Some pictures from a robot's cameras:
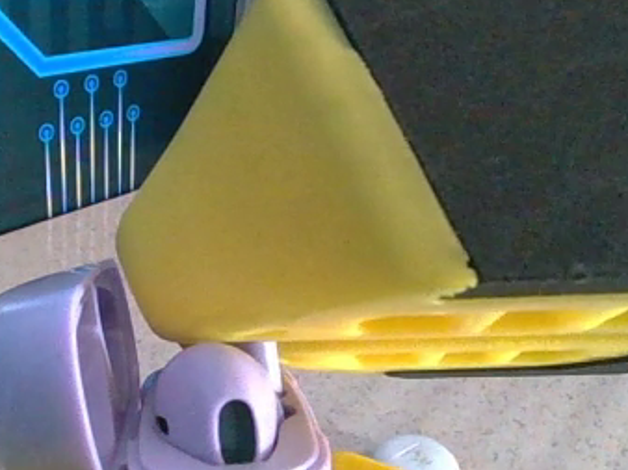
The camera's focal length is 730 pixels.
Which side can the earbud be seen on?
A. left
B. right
A
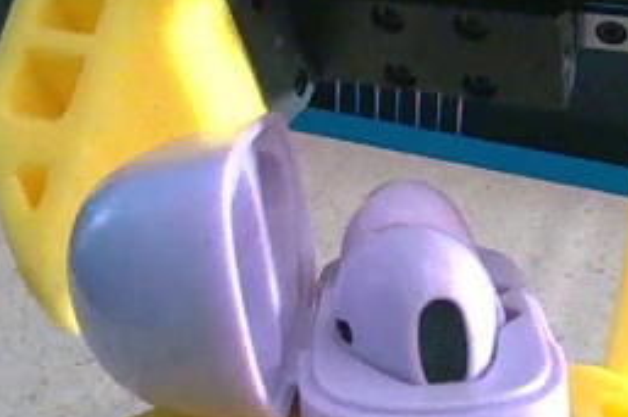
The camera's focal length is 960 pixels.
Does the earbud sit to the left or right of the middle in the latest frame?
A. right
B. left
A
